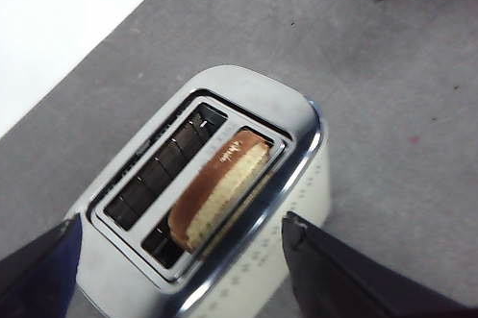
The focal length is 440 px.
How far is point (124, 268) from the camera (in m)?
0.353
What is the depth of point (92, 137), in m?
0.685
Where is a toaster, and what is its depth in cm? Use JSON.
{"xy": [179, 300], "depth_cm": 32.8}
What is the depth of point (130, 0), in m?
0.819
